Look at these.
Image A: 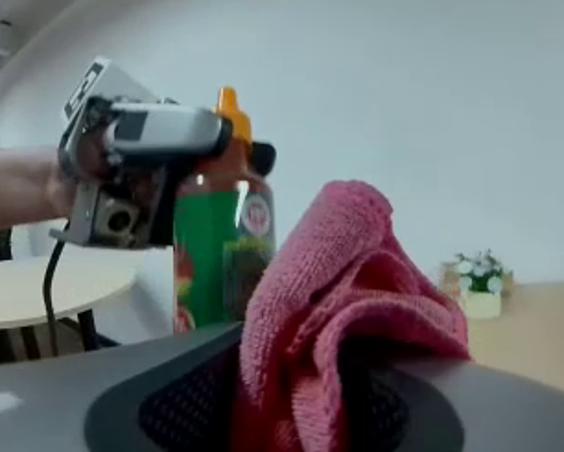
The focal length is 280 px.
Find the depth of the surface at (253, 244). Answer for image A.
That's 127 mm.
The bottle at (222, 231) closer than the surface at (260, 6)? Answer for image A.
yes
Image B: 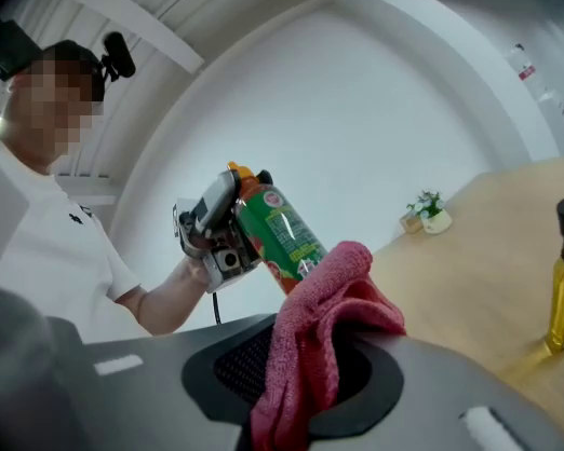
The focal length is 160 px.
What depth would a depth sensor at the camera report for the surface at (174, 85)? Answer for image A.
It's about 1247 mm away.
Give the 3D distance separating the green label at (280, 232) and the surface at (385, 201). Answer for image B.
~886 mm
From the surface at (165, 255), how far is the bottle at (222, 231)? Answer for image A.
About 1400 mm, straight-line.
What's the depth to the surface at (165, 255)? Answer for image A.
Roughly 1387 mm from the viewpoint.
